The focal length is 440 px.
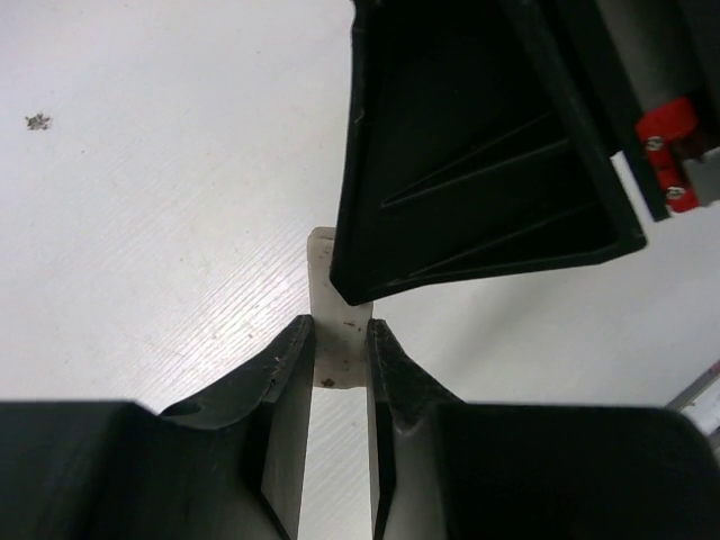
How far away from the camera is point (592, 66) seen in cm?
6.5

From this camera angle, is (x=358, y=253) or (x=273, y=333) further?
(x=273, y=333)

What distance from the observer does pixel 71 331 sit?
0.310 meters

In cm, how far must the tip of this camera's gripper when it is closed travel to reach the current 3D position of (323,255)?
2.7

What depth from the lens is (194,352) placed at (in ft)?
0.968

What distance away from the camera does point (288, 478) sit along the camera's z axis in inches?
3.32

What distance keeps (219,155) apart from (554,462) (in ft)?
1.046

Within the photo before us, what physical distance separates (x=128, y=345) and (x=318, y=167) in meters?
0.180

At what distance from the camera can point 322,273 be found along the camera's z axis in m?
0.140

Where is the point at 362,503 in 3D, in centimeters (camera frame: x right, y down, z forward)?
(0.5, 13.8, 26.7)

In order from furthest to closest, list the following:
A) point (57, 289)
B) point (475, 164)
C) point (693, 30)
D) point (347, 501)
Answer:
point (57, 289) > point (347, 501) > point (475, 164) > point (693, 30)

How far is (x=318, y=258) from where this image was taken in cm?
13.8

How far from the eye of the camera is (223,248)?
0.303 meters

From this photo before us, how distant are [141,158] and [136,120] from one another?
31 millimetres

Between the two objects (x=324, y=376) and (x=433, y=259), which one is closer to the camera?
(x=433, y=259)

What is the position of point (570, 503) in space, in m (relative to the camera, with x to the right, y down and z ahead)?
(0.015, 0.015, 0.030)

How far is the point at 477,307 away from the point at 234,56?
251mm

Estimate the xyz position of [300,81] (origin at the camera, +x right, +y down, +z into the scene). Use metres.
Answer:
(-0.039, -0.139, 0.313)

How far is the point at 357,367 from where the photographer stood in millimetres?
149

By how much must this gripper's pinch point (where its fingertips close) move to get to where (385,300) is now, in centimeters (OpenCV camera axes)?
(2.5, -0.1, 13.3)

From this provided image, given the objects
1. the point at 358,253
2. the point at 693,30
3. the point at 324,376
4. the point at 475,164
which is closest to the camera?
the point at 693,30

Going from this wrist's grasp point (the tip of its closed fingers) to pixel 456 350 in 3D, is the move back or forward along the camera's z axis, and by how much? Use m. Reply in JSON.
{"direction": "forward", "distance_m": 0.122}

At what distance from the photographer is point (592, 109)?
0.070 meters

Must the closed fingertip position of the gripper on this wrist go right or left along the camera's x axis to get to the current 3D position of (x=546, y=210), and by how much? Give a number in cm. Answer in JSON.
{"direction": "right", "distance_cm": 4.5}

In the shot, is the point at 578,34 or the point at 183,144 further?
the point at 183,144

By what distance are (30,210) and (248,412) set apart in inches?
13.89

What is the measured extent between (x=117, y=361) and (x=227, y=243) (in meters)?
0.112
